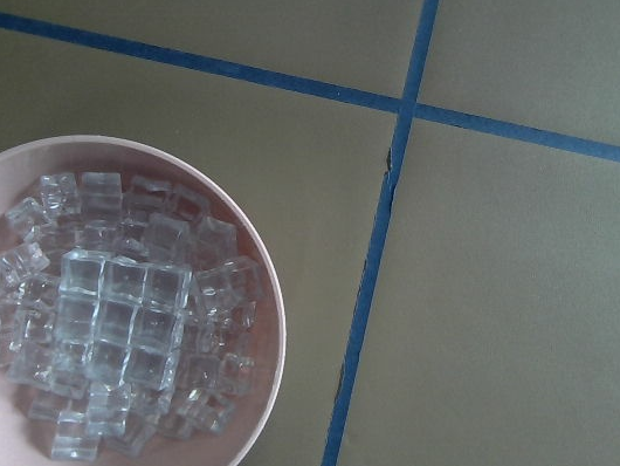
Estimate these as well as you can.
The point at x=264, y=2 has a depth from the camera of 14.3 inches.
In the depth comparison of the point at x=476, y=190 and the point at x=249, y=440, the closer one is the point at x=249, y=440.
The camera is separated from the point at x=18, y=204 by 12.7 inches.
